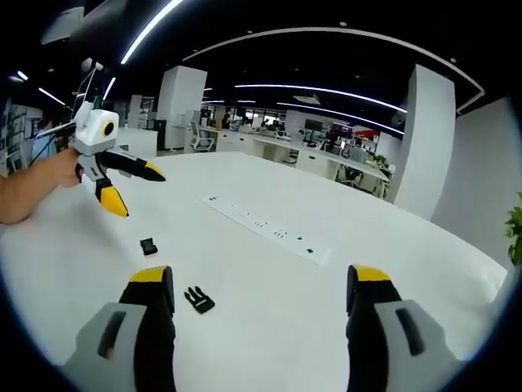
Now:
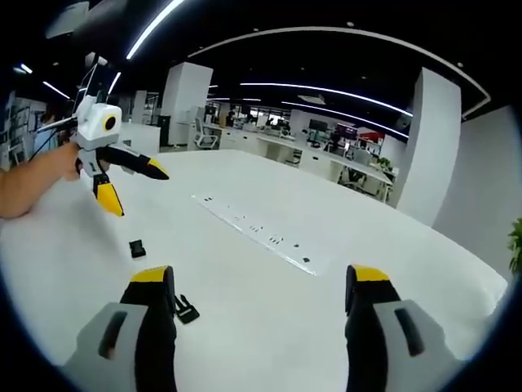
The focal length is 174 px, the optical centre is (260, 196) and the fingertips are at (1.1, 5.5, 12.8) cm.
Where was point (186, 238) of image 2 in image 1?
[195, 234]
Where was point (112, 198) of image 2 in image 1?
[117, 201]
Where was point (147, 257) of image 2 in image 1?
[157, 255]
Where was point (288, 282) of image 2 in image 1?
[294, 272]
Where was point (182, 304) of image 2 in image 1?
[197, 295]
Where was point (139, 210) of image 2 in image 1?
[145, 210]
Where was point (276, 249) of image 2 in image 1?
[281, 242]
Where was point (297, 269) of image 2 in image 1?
[301, 260]
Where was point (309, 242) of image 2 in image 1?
[310, 235]
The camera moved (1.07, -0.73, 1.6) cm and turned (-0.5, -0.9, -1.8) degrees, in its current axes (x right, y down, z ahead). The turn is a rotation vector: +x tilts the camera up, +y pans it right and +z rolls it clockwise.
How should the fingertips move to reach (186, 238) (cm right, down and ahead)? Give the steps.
In image 1: (195, 234)
Lens distortion: too large to triangulate
Estimated depth ≈ 23.1 cm
Right of the camera ≈ -10.7 cm
Down from the camera ≈ 6.1 cm
From the fingertips = (right, down, depth) − fingertips = (-10.7, 6.1, 23.1) − (1.1, 5.5, 12.8) = (-11.8, 0.6, 10.3) cm
If I closed now, would that point be between the fingertips? no
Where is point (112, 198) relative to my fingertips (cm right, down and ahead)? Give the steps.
In image 1: (117, 201)
Lens distortion: too large to triangulate
Estimated depth ≈ 15.3 cm
Right of the camera ≈ -17.8 cm
Down from the camera ≈ 0.3 cm
From the fingertips = (right, down, depth) − fingertips = (-17.8, 0.3, 15.3) − (1.1, 5.5, 12.8) = (-18.9, -5.2, 2.5) cm
If I closed now, would that point be between the fingertips? no
